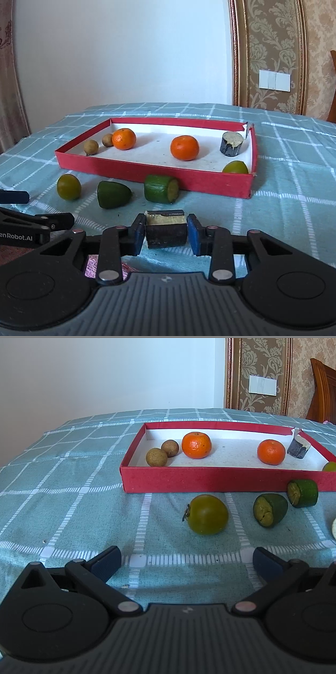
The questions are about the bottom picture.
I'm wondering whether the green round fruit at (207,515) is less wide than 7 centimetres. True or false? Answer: true
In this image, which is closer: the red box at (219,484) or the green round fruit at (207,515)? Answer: the green round fruit
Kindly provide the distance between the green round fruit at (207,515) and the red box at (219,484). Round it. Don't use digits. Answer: seven centimetres
